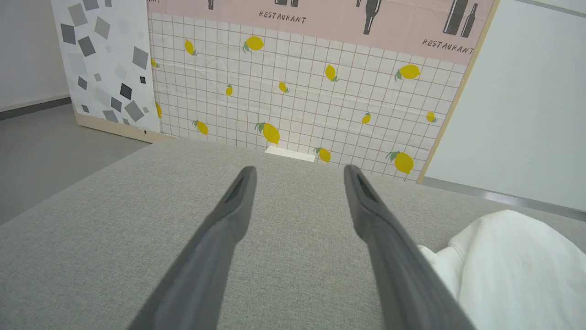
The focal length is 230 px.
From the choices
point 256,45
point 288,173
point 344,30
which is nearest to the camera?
point 288,173

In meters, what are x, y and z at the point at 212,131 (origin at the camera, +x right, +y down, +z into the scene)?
(-0.378, -0.121, 1.079)

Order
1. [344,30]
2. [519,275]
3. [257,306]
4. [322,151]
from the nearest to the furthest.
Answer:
[257,306], [519,275], [344,30], [322,151]

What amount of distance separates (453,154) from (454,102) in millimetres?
367

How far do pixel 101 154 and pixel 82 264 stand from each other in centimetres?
107.4

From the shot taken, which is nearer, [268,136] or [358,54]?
[358,54]

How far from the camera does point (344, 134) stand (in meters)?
0.953

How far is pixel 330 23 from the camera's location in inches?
31.15

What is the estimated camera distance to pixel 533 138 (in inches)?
37.87

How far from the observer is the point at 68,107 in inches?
56.43

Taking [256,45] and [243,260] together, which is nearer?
[243,260]

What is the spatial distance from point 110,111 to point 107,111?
0.020m

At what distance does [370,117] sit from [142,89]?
1.046 metres

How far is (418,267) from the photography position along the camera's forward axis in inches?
2.41

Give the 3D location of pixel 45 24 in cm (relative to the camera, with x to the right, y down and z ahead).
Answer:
(-142.1, -76.3, 120.1)

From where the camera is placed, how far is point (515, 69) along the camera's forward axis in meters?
0.874

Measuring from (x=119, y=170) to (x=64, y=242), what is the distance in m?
0.161

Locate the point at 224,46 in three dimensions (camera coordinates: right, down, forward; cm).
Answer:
(-26.9, -44.3, 89.7)

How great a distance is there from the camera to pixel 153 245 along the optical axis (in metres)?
0.248

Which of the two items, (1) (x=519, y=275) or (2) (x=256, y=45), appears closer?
(1) (x=519, y=275)

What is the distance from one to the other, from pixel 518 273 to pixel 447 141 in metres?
0.972

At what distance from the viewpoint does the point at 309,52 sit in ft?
2.772

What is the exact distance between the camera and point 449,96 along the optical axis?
81.1cm
